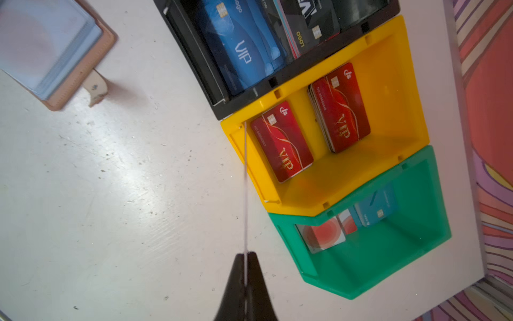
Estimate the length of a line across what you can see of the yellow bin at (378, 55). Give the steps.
Actual size ≈ 12.0 cm
Edges: (308, 69), (373, 178)
Size in the image = √((373 - 308)² + (178 - 69)²) = 127 px
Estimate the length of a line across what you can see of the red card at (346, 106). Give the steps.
Actual size ≈ 5.8 cm
Edges: (318, 115), (362, 101)
Size in the image = √((362 - 318)² + (115 - 101)²) = 46 px
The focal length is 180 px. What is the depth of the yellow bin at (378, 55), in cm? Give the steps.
Depth = focal length · actual size / size in the image = 180 · 12.0 / 127 = 17.0 cm
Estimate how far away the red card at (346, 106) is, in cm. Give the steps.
Depth = focal length · actual size / size in the image = 180 · 5.8 / 46 = 22.7 cm
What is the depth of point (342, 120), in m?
0.224
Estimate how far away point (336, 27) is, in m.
0.203
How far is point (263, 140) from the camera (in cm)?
22.7
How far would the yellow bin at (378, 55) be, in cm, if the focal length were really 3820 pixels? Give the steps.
Depth = focal length · actual size / size in the image = 3820 · 12.0 / 127 = 360.9 cm
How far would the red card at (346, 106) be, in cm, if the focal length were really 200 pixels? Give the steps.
Depth = focal length · actual size / size in the image = 200 · 5.8 / 46 = 25.2 cm
